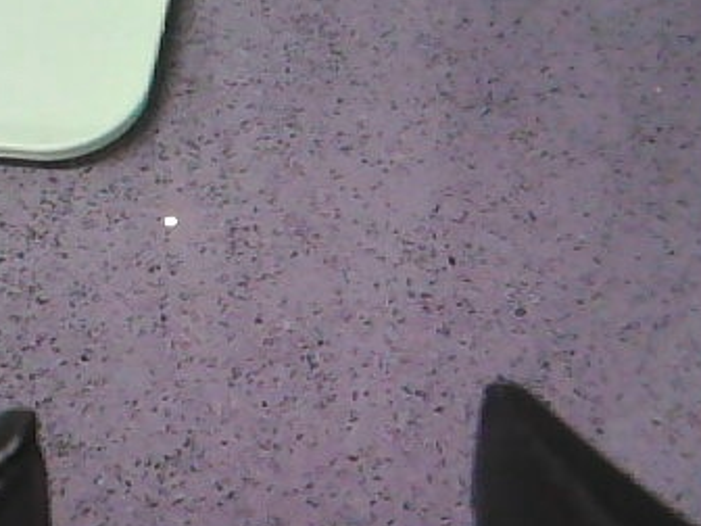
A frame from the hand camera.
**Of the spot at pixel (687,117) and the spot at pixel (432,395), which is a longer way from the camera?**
The spot at pixel (687,117)

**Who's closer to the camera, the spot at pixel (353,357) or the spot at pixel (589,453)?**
The spot at pixel (589,453)

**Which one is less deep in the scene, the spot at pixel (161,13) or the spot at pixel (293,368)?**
The spot at pixel (293,368)

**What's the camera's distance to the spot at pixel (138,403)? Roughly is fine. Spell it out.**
Thirty-one centimetres

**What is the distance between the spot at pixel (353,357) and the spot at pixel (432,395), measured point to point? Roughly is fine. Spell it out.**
Three centimetres

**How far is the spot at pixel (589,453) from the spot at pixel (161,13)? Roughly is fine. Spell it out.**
Thirty-one centimetres

